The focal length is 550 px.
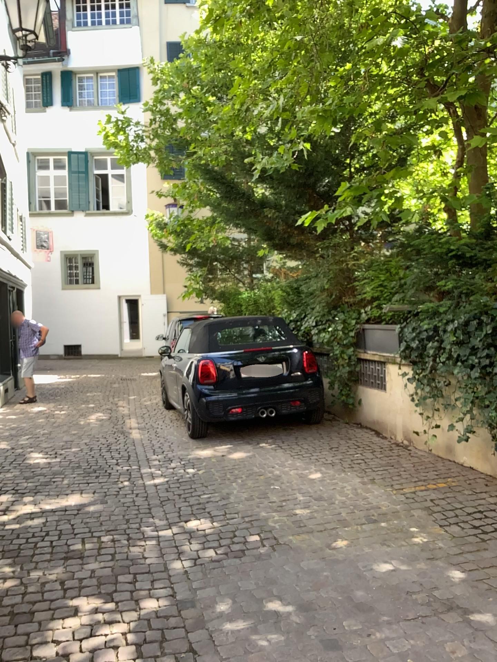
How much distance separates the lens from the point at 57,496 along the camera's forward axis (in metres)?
4.41

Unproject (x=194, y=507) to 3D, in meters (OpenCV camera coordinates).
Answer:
(-0.41, 1.32, 4.11)

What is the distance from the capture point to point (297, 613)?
2.60 m

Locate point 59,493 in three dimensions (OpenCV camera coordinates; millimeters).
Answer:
(-1537, 1335, 4469)

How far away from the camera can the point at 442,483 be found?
14.3 ft

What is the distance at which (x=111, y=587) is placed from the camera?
290 centimetres

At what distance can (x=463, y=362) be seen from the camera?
4543 millimetres

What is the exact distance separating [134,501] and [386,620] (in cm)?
231

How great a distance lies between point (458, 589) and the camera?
8.97ft

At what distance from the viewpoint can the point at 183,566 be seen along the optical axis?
3139 mm

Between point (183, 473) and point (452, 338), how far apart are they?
260cm

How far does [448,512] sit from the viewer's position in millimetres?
3783

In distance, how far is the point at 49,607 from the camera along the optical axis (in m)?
2.69

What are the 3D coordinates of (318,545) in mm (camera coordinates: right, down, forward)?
(416, 1310, 3338)
